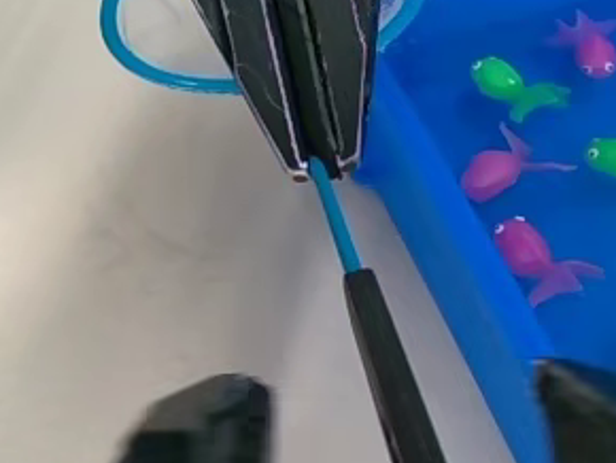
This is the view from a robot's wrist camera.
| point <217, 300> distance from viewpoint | 13 in. |
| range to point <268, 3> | 5 in. |
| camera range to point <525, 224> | 11 in. |
